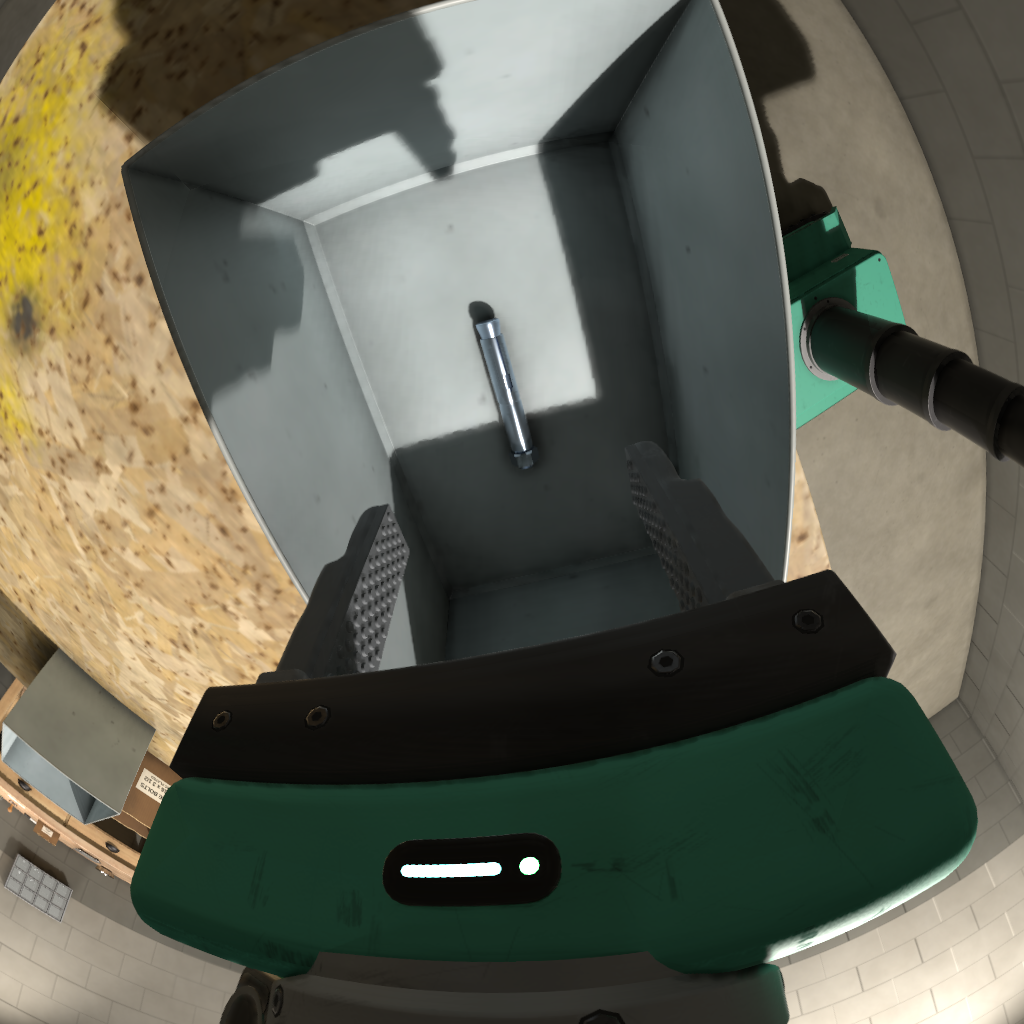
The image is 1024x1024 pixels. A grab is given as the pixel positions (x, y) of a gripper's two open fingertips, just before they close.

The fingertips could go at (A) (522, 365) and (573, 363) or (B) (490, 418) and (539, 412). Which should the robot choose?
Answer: B

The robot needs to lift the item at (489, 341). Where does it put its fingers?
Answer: [[478, 401], [539, 387]]

